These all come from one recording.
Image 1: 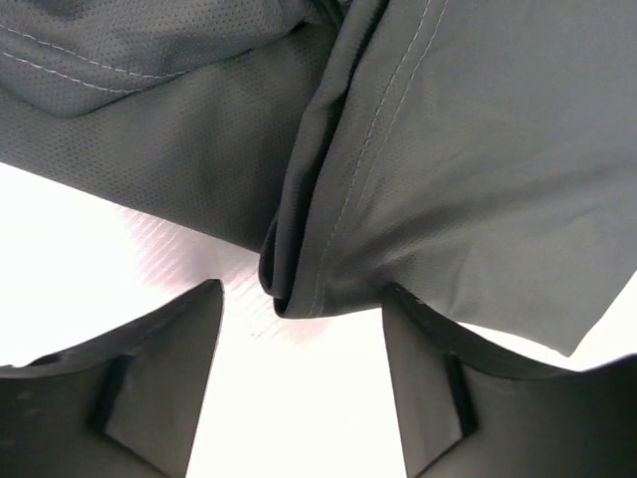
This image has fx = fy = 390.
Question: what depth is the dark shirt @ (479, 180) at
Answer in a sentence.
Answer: The dark shirt @ (479, 180) is at a depth of 0.147 m.

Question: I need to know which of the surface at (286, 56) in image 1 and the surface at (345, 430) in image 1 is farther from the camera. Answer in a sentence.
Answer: Ranking the surface at (286, 56) in image 1 and the surface at (345, 430) in image 1 by depth, the farther comes out as the surface at (345, 430) in image 1.

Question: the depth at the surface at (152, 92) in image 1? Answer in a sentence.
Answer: The surface at (152, 92) in image 1 lies at roughly 0.118 m from the camera.

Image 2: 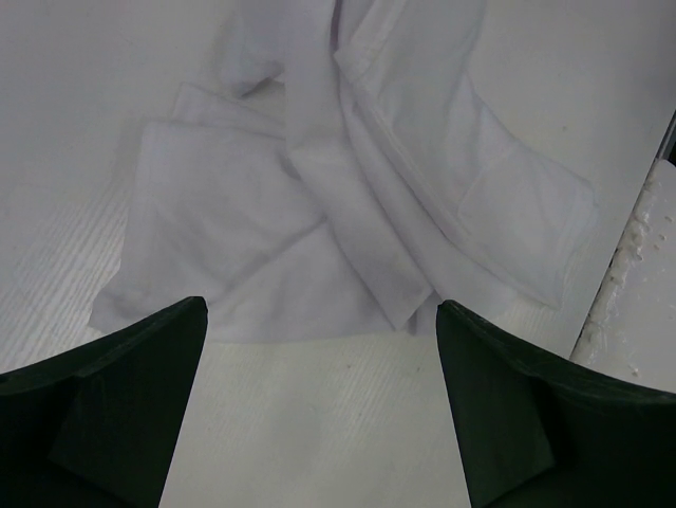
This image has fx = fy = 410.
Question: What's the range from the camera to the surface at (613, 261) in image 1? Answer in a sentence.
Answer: The estimated depth of the surface at (613, 261) in image 1 from the camera is 0.176 m.

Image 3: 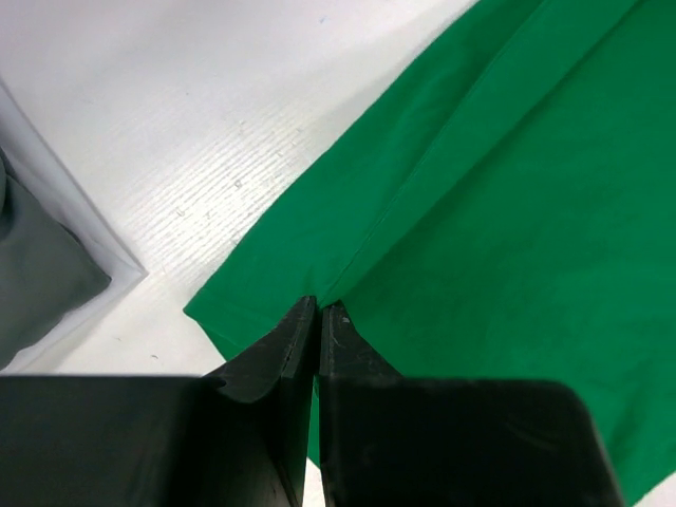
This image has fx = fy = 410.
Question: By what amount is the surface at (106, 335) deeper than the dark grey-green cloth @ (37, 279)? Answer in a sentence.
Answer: Behind the dark grey-green cloth @ (37, 279), at a greater camera distance, sits the surface at (106, 335), by 0.064 m.

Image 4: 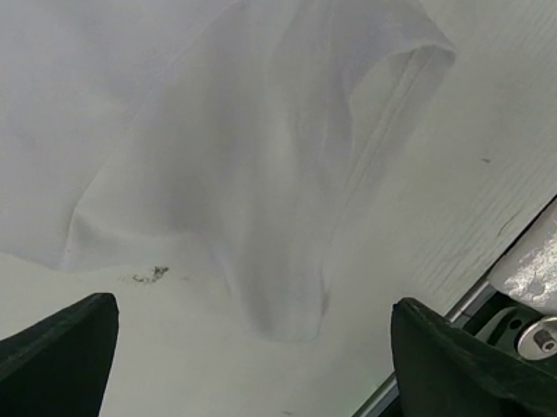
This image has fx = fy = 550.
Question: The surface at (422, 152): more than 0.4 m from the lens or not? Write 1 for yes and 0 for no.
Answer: 0

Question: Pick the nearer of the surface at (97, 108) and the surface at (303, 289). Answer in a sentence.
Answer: Between the surface at (97, 108) and the surface at (303, 289), the one closer to the camera is the surface at (97, 108).

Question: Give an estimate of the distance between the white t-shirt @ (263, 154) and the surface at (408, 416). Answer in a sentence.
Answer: The actual distance between the white t-shirt @ (263, 154) and the surface at (408, 416) is close to 0.116 m.

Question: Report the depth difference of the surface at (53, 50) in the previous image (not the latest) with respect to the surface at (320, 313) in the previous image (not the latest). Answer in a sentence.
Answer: Relative to the camera, the surface at (53, 50) in the previous image (not the latest) is deeper than the surface at (320, 313) in the previous image (not the latest) by 0.147 m.

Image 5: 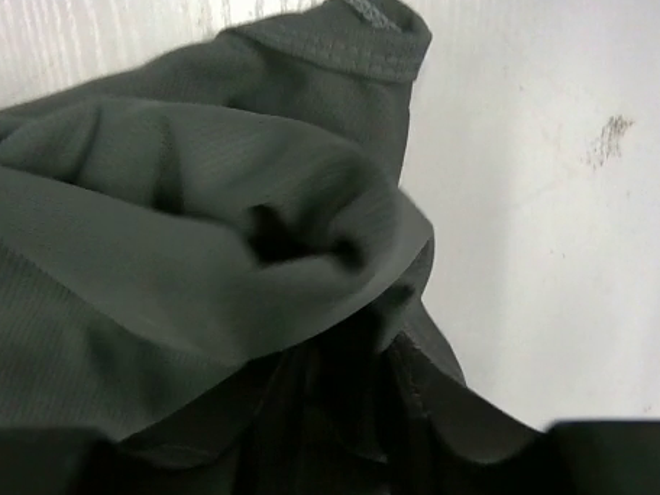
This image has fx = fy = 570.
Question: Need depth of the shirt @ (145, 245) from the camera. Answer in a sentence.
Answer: The distance between the lens and the shirt @ (145, 245) is 0.126 m.

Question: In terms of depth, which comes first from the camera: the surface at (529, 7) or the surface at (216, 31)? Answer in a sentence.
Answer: Between the surface at (529, 7) and the surface at (216, 31), the one more in the foreground is the surface at (216, 31).

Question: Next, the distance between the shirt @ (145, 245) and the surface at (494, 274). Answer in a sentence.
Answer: The shirt @ (145, 245) and the surface at (494, 274) are 0.136 m apart.

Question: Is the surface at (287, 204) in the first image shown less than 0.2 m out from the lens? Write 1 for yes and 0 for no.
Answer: 1

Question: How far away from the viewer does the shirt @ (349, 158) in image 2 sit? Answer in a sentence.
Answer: The range from the camera to the shirt @ (349, 158) in image 2 is 0.286 m.

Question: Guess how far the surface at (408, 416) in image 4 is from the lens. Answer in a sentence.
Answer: The camera is separated from the surface at (408, 416) in image 4 by 0.128 m.

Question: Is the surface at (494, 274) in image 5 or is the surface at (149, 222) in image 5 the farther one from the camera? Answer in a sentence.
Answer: Comparing the surface at (149, 222) in image 5 and the surface at (494, 274) in image 5, the more distant object is the surface at (494, 274) in image 5.

